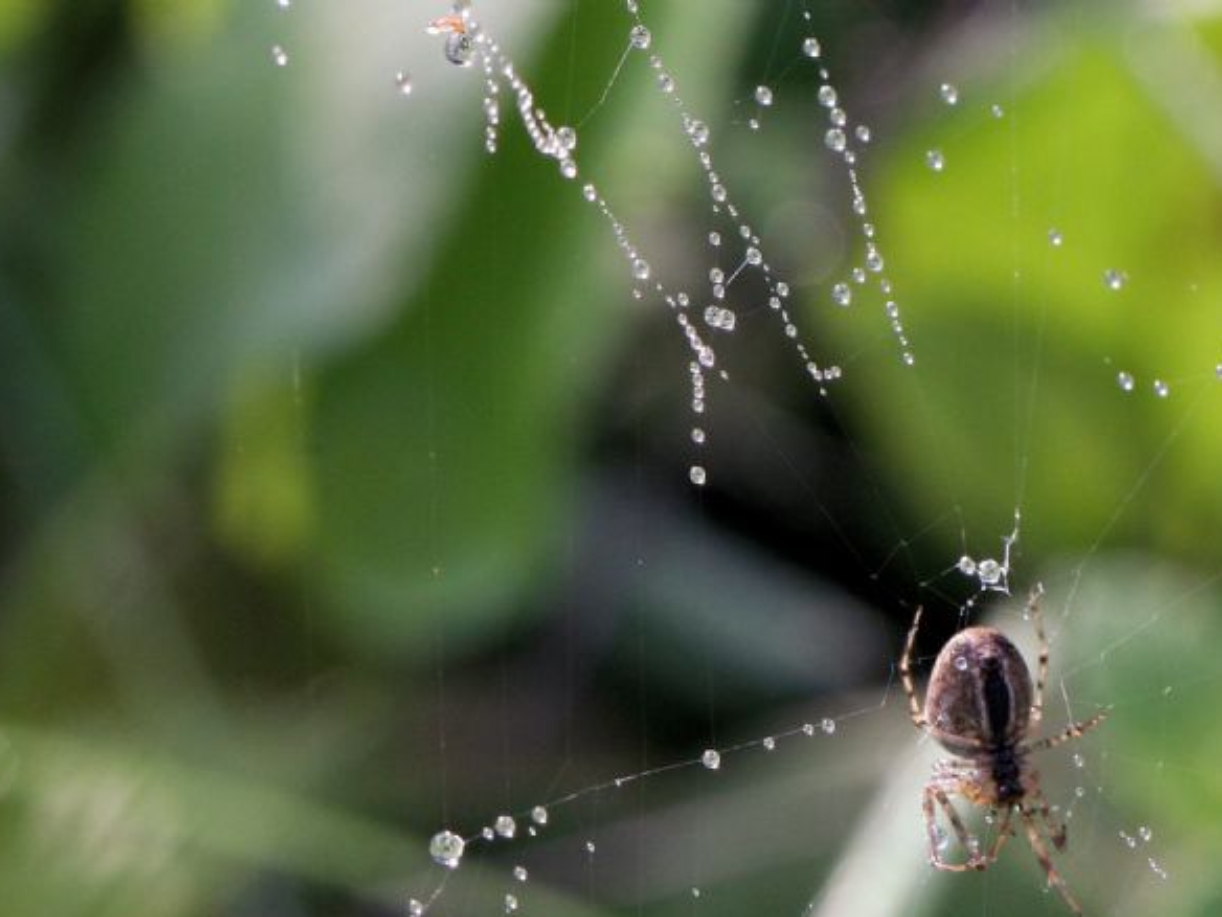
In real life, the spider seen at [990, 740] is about 1.2 cm long.
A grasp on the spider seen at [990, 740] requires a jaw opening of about 0.8 cm.
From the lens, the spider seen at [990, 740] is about 13.1 cm away.
